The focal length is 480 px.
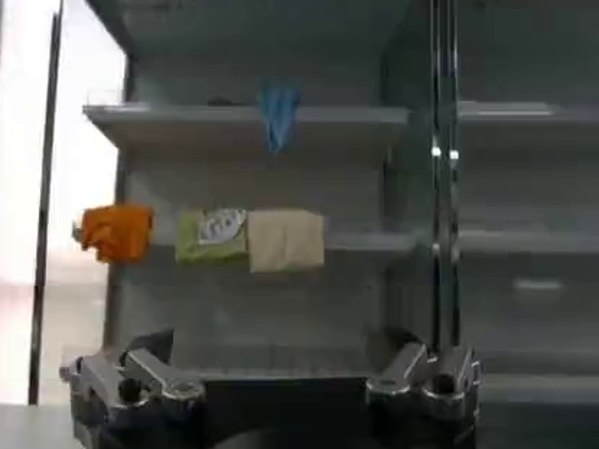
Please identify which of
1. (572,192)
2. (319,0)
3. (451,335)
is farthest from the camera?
(572,192)

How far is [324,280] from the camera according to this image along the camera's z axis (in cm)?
158.2

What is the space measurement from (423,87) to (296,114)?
32.6 cm

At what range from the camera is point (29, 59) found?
1.915 m

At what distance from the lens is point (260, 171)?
1.631m

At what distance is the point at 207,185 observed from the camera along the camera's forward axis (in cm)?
162.5

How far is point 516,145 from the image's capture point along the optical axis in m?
1.409

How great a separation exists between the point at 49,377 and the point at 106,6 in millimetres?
1088

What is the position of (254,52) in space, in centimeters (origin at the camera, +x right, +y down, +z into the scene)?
(-15.9, -59.7, 167.3)

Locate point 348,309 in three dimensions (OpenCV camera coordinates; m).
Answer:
(0.157, 0.278, 1.574)

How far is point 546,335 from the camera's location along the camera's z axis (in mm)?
1536

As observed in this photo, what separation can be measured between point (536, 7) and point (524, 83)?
0.625 feet

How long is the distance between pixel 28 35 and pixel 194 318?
140.5 cm

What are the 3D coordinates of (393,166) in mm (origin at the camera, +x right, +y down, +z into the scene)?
(281, -174, 1484)

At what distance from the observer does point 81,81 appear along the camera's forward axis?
4.304 feet

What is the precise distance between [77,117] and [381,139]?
870mm

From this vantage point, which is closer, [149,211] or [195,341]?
[149,211]

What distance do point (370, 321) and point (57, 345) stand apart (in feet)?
3.083

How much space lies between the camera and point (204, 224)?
1.223 metres

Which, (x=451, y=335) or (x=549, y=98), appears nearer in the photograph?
(x=451, y=335)

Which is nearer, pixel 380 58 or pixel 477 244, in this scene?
pixel 477 244

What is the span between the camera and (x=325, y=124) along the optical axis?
1.319m

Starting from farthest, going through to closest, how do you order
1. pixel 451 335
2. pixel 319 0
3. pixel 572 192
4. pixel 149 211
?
pixel 572 192 → pixel 319 0 → pixel 149 211 → pixel 451 335
